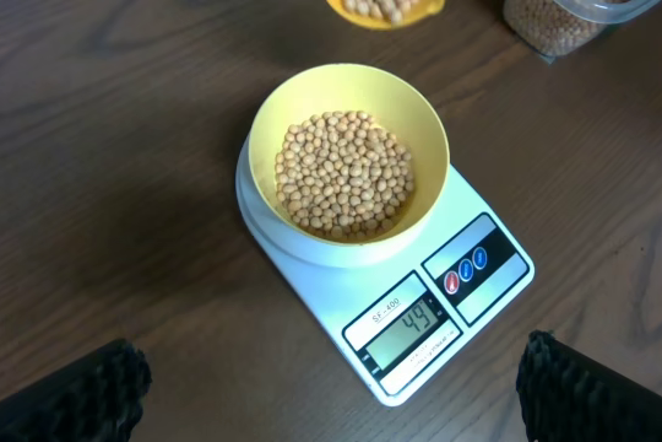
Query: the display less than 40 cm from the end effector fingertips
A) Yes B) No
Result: A
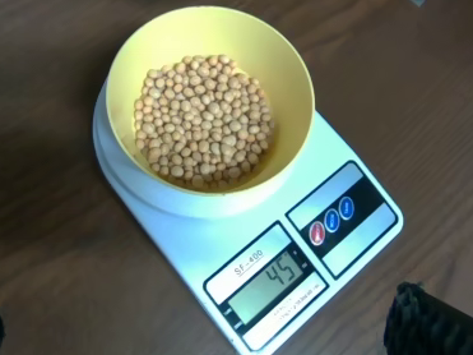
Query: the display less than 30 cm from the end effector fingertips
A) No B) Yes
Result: B
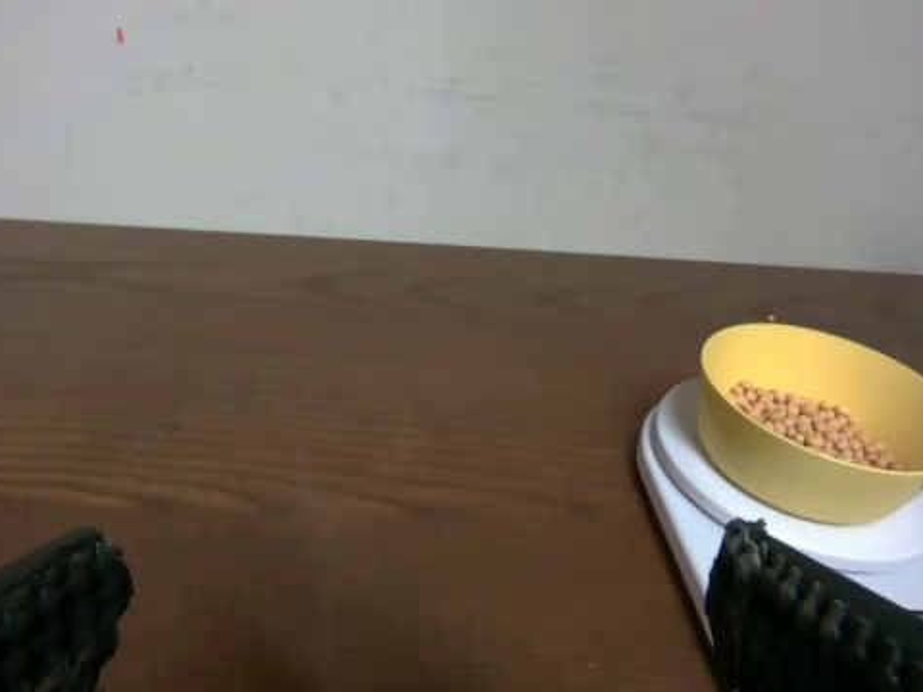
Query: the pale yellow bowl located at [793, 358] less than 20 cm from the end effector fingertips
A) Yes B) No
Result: B
